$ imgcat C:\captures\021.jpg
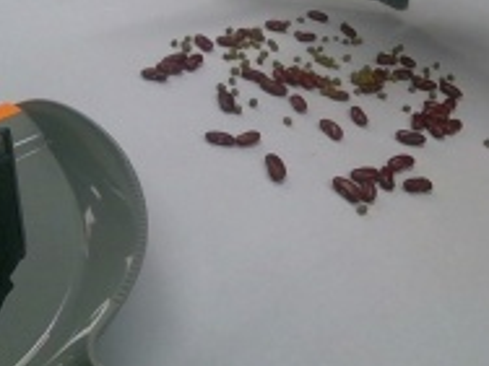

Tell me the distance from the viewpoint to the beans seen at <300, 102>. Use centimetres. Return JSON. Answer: {"result_cm": 32.2}
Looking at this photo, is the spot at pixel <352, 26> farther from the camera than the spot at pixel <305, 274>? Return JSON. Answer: {"result": true}
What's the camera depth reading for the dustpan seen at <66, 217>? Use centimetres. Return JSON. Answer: {"result_cm": 23.3}
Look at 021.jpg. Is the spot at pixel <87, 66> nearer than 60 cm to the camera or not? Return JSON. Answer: {"result": true}
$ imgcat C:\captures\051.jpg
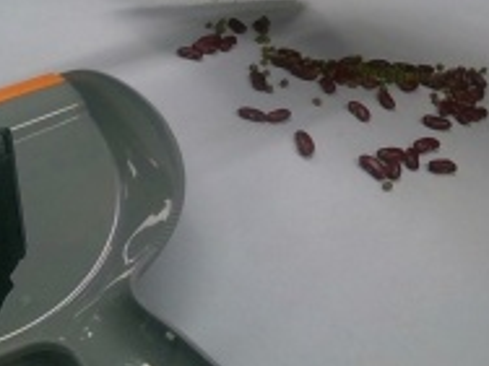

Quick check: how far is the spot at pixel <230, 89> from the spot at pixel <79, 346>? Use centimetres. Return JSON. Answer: {"result_cm": 18.6}
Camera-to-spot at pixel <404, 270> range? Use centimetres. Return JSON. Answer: {"result_cm": 23.9}
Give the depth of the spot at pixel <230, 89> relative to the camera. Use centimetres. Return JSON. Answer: {"result_cm": 31.5}
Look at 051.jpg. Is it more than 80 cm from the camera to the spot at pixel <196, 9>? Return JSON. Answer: {"result": false}
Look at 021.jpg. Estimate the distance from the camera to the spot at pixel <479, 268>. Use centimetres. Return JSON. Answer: {"result_cm": 25.3}
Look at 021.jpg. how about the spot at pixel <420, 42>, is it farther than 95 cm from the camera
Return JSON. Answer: {"result": false}
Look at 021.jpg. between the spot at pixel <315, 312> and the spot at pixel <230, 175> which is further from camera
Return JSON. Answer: {"result": "spot at pixel <230, 175>"}
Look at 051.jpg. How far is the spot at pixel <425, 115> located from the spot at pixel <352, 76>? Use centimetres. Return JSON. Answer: {"result_cm": 5.0}
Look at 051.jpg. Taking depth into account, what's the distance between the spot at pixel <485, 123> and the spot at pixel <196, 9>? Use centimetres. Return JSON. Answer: {"result_cm": 20.1}
